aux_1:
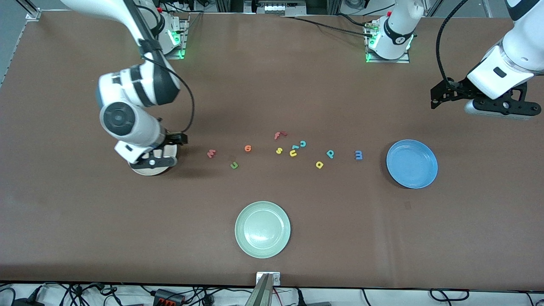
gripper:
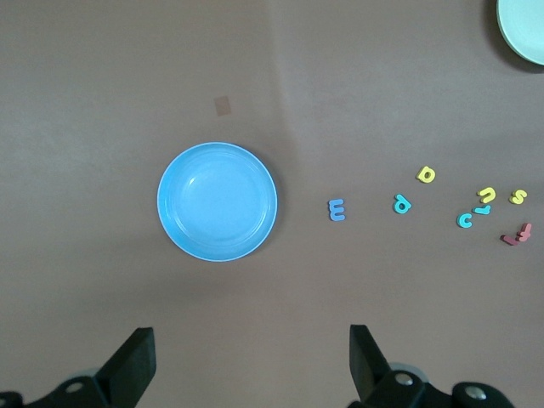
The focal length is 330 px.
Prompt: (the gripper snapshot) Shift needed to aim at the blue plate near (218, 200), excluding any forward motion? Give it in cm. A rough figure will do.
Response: For the TCP to aim directly at the blue plate near (218, 200), the required in-plane correction is 9 cm to the left and 4 cm up.

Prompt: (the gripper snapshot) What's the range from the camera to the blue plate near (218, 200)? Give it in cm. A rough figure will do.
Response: The range from the camera to the blue plate near (218, 200) is 56 cm.

